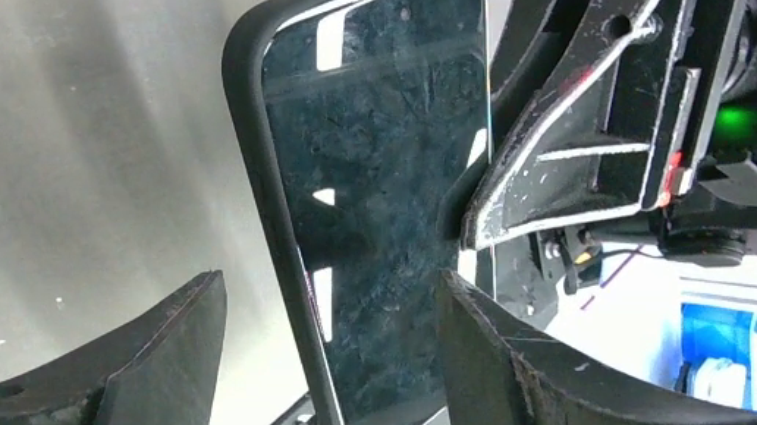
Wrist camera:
**Question:** Based on this wrist cam shot, is the dark phone case at (250, 35) left of where the TCP is now?
**Answer:** yep

**Question:** Ignoring left-right and up-down, how far ahead of the fingers along the tool axis is the dark phone case at (250, 35)? [inches] Use a full sentence.
**Answer:** Moving straight along its axis, the tool tip reaches the level of the dark phone case at (250, 35) after 0.7 inches.

